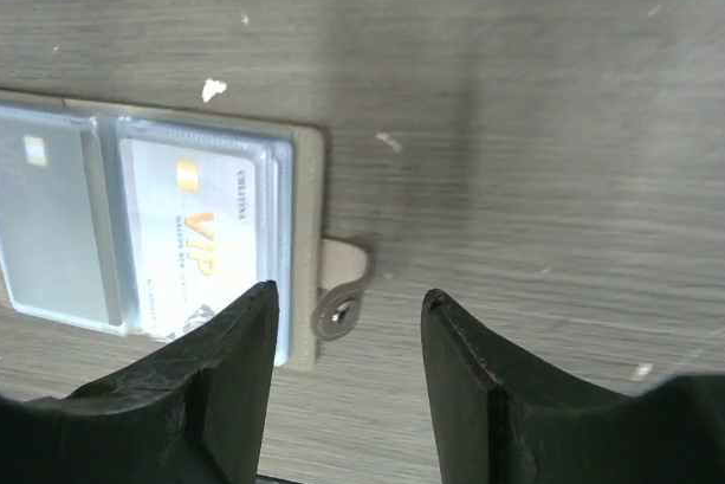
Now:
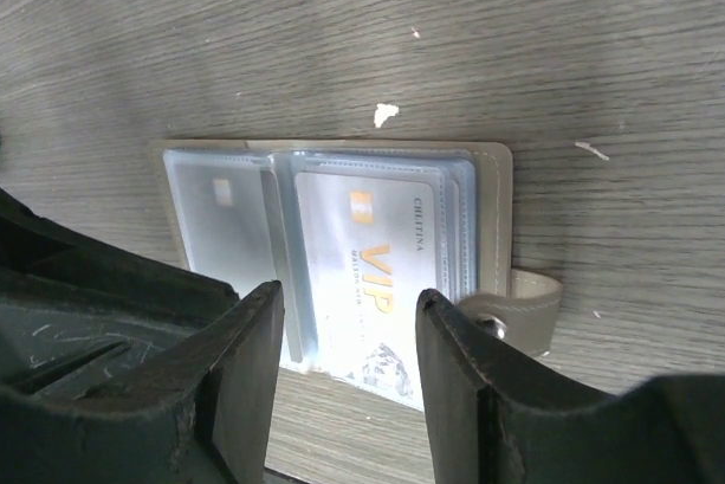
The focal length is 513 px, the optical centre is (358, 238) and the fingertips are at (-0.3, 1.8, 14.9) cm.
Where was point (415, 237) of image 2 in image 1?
[237, 207]
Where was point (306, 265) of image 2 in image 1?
[128, 229]
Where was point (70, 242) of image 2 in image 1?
out of view
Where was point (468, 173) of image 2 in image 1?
[288, 153]
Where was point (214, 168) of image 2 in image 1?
[25, 125]
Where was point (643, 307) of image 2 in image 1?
[422, 270]
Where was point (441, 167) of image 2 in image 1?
[264, 145]
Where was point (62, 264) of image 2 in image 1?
out of view
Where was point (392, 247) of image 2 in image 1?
[215, 215]
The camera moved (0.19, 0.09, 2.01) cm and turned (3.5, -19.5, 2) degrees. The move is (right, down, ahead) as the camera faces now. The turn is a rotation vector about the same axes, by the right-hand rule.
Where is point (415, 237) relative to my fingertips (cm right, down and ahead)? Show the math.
Match in image 1: (237, 207)
Lens distortion: small
With the camera's turn undone = (237, 207) rotated by (-3.5, 19.5, -2) degrees = (414, 240)
Parallax in y = 240 − 237 = 3 px, too small to triangulate
Depth ≈ 16.4 cm
Right of the camera = (x − centre x) × depth ÷ focal length = (415 − 358) × 16.4 ÷ 513 = 1.8 cm
Down from the camera = (y − centre y) × depth ÷ focal length = (237 − 238) × 16.4 ÷ 513 = 0.0 cm
From the fingertips = (right, down, depth) − fingertips = (1.8, 0.0, 16.4) − (-0.3, 1.8, 14.9) = (2.1, -1.8, 1.5) cm
If I closed now, would that point be between the fingertips? no
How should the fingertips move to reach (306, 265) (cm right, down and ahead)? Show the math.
Match in image 1: (128, 229)
Lens distortion: small, but the parallax is too slight for a reliable depth
Depth ≈ 19.4 cm
Right of the camera = (x − centre x) × depth ÷ focal length = (306 − 358) × 19.4 ÷ 513 = -2.0 cm
Down from the camera = (y − centre y) × depth ÷ focal length = (265 − 238) × 19.4 ÷ 513 = 1.0 cm
From the fingertips = (right, down, depth) − fingertips = (-2.0, 1.0, 19.4) − (-0.3, 1.8, 14.9) = (-1.7, -0.8, 4.5) cm
If I closed now, would that point be between the fingertips? no
